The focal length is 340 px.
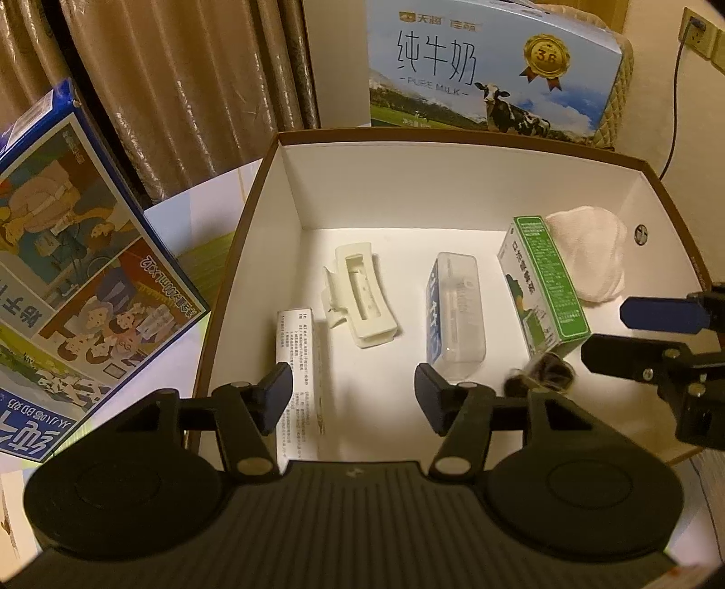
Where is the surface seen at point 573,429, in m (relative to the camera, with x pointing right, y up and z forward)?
(0.056, -0.036, 0.067)

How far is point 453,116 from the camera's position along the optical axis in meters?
0.346

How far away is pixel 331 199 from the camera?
0.302m

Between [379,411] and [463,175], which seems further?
[463,175]

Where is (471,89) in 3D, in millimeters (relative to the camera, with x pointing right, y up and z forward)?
(128, 214, 305)

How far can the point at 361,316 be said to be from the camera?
0.263m

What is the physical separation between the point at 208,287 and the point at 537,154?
1.056ft

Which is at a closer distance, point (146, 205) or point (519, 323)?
point (519, 323)

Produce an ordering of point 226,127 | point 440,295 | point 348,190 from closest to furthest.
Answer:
point 440,295 < point 348,190 < point 226,127

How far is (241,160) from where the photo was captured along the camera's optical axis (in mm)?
1354

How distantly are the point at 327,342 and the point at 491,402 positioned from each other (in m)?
0.192

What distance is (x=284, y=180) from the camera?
0.888 ft

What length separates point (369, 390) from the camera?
250mm

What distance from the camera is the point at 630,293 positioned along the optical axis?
25.6 centimetres

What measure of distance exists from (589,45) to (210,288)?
43.5cm

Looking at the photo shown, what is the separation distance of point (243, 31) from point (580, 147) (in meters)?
1.110

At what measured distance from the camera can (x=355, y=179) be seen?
280mm
